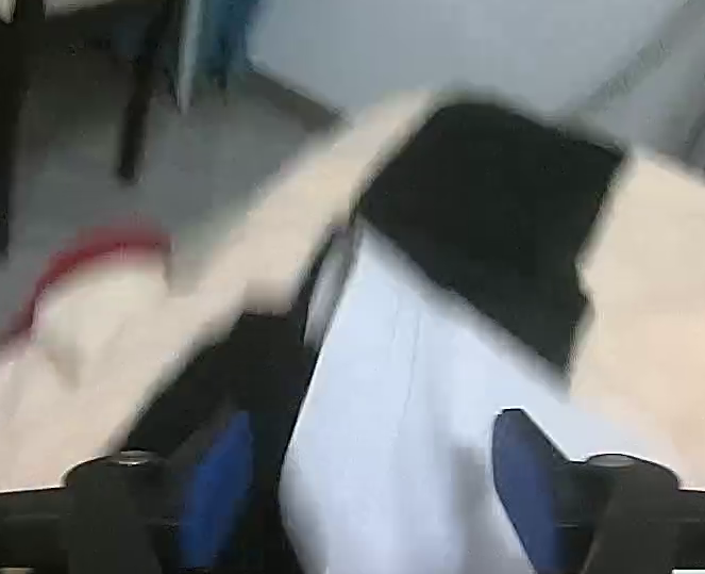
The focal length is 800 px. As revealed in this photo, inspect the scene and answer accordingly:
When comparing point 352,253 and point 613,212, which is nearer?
point 352,253

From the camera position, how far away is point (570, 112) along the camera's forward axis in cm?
142.3

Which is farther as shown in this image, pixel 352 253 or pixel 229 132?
pixel 229 132

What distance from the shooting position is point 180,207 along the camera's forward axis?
1.350 meters

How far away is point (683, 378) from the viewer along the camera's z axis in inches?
10.60

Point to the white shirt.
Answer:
(398,410)

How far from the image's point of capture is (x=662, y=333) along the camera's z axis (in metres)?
0.285

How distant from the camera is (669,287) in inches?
12.24

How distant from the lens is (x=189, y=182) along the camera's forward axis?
141.6cm

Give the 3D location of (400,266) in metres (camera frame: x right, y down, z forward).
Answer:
(0.015, -0.006, 0.256)

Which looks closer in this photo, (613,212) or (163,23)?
(613,212)

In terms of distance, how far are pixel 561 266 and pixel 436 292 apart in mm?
68

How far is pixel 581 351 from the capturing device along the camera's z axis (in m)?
0.260

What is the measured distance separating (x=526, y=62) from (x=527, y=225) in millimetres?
1221

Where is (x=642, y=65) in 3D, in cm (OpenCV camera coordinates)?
(49.3, -37.3, 124.8)

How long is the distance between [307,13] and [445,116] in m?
1.344

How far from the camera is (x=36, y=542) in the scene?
0.286ft

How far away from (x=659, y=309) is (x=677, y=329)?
0.012m
